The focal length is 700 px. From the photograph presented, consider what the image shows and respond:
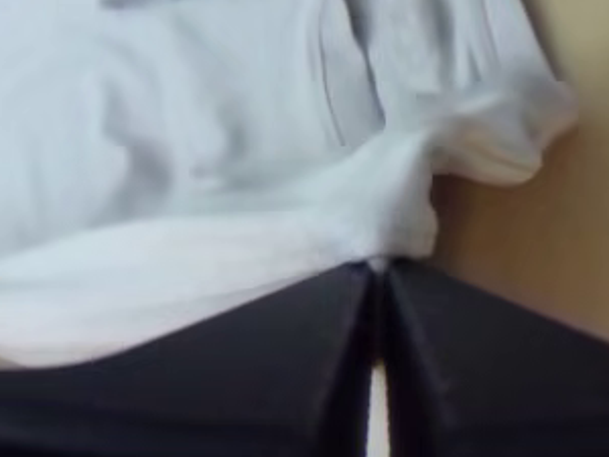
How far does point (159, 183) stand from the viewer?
1.122 ft

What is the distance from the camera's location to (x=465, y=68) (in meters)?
0.26

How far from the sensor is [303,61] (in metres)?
0.30

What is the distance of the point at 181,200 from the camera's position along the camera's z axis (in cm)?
33.3

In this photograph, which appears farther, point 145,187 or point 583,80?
point 145,187

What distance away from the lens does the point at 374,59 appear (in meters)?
0.29

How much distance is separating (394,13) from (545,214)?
0.11 metres

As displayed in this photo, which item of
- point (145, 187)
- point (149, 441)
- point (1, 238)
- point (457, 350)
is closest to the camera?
point (149, 441)

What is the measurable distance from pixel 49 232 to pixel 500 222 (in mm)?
255

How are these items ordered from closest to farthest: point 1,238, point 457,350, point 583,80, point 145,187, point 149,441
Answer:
point 149,441 → point 457,350 → point 583,80 → point 145,187 → point 1,238

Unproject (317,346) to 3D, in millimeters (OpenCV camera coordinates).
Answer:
(1, 12, 68)

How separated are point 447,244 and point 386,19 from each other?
0.331 feet

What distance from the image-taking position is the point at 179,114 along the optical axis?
1.122 ft

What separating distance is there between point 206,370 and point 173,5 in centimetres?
33.2

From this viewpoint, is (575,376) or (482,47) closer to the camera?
(575,376)

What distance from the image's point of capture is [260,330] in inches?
2.85

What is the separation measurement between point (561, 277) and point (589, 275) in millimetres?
10

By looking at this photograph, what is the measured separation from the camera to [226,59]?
0.33 m

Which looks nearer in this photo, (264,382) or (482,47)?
(264,382)

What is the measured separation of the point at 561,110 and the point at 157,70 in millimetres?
212

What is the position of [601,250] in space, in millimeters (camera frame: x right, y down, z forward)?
(103, 11, 228)

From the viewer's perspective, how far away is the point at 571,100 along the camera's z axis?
237mm

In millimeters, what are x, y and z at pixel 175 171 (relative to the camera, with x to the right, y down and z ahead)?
(-63, -27, 338)
